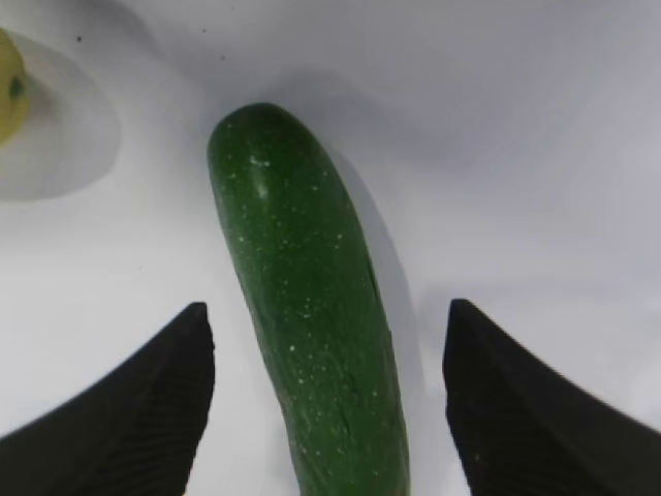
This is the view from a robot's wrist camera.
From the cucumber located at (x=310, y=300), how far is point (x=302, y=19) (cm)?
Estimated: 9.5 cm.
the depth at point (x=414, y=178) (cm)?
Estimated at 18.9 cm.
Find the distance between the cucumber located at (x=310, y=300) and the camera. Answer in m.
The cucumber located at (x=310, y=300) sits about 0.144 m away.
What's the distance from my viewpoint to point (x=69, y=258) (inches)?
Roughly 6.5 in.
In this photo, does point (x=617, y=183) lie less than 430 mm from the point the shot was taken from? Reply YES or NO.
YES
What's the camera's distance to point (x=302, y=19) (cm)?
I'd estimate 17.1 cm.
